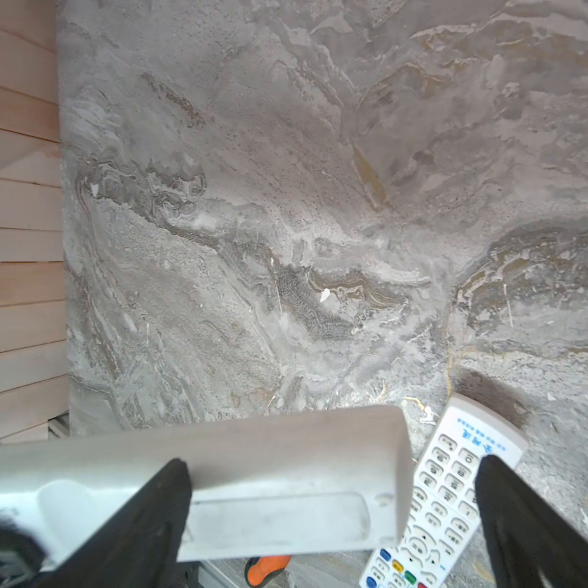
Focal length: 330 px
Seen from the wrist camera, the white remote control is offset from the fingertips by 9.2 cm to the right.
The camera depth at the white remote control is 20.4 cm.
